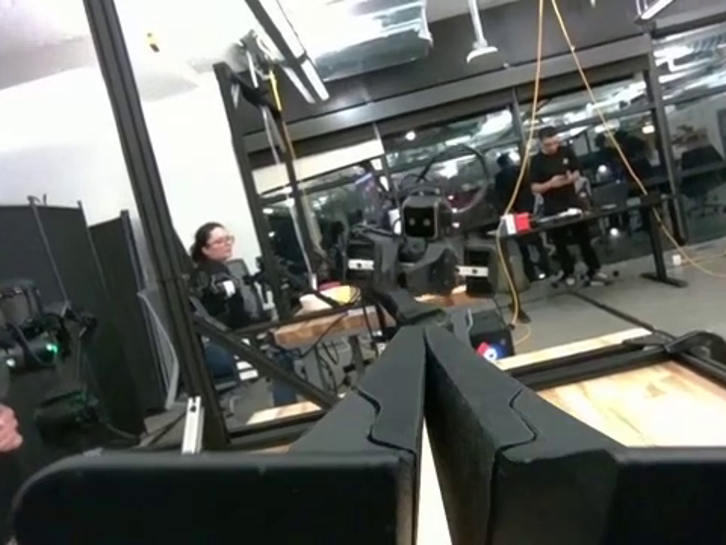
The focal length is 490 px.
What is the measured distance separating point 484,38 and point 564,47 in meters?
0.781

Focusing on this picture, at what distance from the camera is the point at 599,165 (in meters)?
4.756

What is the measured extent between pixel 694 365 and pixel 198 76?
144.54 inches

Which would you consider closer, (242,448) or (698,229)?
(242,448)

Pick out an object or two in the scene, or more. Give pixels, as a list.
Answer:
- seated person [217,265]

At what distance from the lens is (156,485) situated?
0.034 metres

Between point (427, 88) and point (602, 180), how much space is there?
6.475 ft

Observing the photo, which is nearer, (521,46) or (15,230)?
(15,230)

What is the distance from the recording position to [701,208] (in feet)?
15.353

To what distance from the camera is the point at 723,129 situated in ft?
14.952

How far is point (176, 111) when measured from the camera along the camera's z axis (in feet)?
11.876

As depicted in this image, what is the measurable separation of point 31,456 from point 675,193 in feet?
18.607

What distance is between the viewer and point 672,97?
4598 millimetres

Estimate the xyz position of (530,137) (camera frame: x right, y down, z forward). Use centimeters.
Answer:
(165.4, -133.8, 478.3)

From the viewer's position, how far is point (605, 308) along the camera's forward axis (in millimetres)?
4349

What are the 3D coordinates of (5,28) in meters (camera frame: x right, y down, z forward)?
(-2.443, -1.671, 3.449)

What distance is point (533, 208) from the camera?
4.883 meters

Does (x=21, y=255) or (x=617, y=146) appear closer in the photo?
(x=21, y=255)
